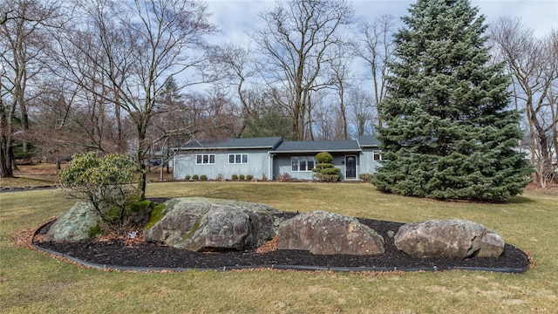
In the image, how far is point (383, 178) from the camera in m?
13.5

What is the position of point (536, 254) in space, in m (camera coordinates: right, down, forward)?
(4.61, 1.74, 5.50)

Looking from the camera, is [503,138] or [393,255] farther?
[503,138]

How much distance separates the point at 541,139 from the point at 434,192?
1801cm

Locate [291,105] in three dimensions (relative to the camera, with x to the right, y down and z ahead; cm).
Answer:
(139, -572, 3391)

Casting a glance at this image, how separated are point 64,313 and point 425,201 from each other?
1152 centimetres

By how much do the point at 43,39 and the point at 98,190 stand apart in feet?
14.9

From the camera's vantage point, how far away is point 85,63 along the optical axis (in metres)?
7.77

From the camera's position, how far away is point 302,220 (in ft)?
18.2

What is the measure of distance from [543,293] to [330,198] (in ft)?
28.3

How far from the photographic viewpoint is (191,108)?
28.6 ft

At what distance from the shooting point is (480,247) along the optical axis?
491cm

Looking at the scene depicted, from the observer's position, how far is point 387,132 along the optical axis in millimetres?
13117

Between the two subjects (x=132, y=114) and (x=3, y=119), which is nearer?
(x=132, y=114)

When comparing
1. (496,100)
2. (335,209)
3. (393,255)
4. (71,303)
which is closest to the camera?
(71,303)

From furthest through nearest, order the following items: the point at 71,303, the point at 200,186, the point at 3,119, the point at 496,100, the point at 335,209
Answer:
the point at 3,119, the point at 200,186, the point at 496,100, the point at 335,209, the point at 71,303

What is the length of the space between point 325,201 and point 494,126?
7155 mm

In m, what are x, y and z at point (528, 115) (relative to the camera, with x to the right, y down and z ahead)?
(19.95, -3.31, 24.58)

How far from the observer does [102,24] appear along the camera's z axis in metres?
8.25

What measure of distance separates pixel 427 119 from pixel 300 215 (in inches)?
345

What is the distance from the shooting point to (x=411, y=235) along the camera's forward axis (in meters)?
5.12

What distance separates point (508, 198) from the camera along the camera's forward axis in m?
12.4

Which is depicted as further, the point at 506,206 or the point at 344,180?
the point at 344,180
